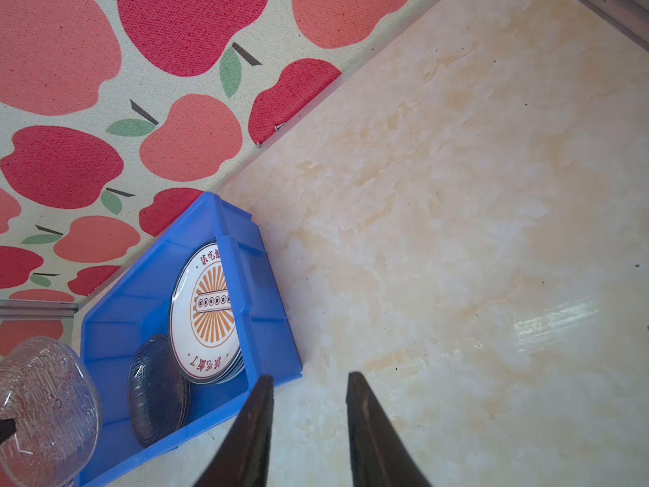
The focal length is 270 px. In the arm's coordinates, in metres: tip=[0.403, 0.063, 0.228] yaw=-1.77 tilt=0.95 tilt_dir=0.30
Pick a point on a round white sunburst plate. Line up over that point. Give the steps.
Round white sunburst plate: pixel (203, 335)
Going straight down, the gripper lands at: (429, 351)
Offset right in the picture ≈ -0.294 m
Offset up in the picture ≈ 0.013 m
Picture right, in the arm's axes = (cos(yaw), sin(yaw)) = (cos(-1.77), sin(-1.77)) = (-0.198, -0.980)
Picture up, in the arm's axes = (-sin(yaw), cos(yaw)) = (0.980, -0.198)
Move = offset right × picture right + offset up × picture up = -0.294 × (-0.198, -0.980) + 0.013 × (0.980, -0.198) = (0.071, 0.286) m
New position = tip + move = (0.403, 0.063) + (0.071, 0.286) = (0.474, 0.349) m
Length of the move = √(0.071² + 0.286²) = 0.295 m
Already lined up (within 0.02 m)? 0.295 ≥ 0.02, so no
